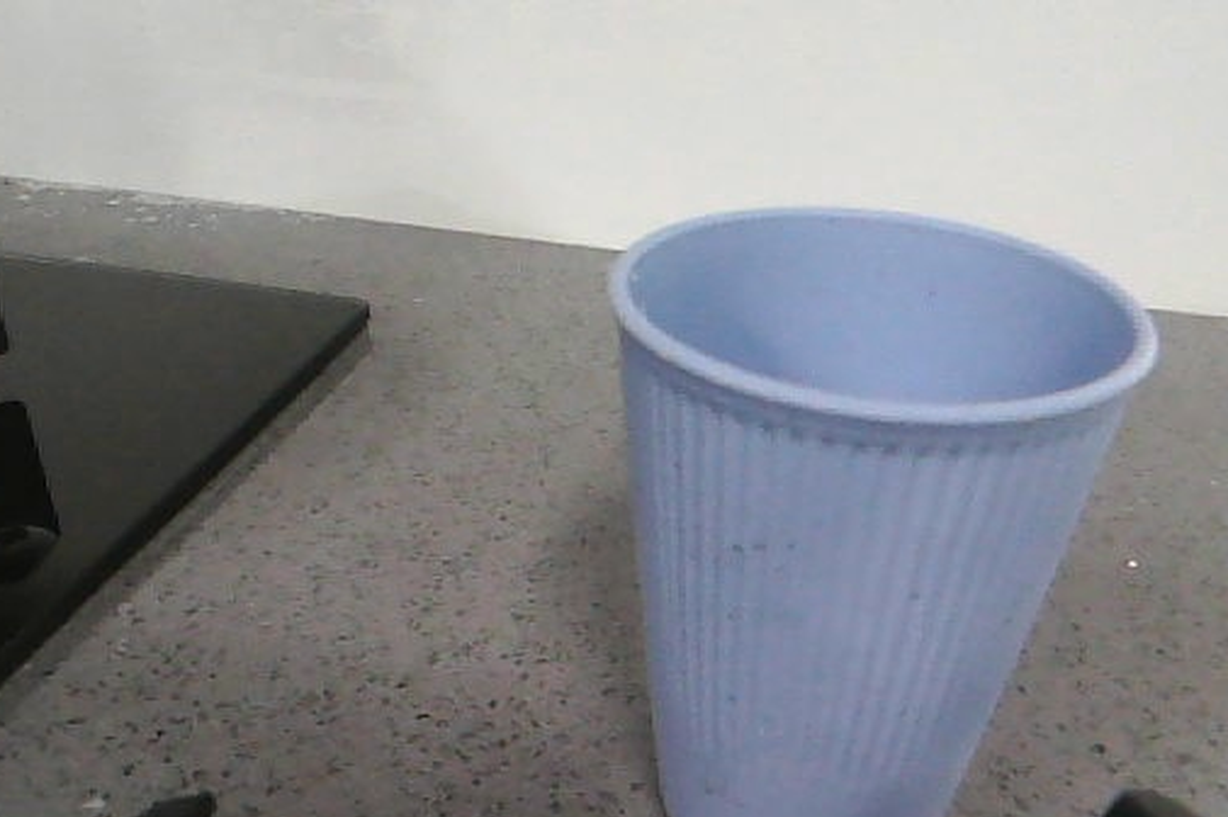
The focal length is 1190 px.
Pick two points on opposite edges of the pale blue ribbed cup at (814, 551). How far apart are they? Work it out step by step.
Actual size ≈ 6.8 cm
Edges: (640, 568), (1074, 526)
Apparent size = √((1074 - 640)² + (568 - 526)²) = 436 px
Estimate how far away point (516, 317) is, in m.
0.434
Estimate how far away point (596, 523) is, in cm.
32.4
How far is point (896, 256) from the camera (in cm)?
21.4
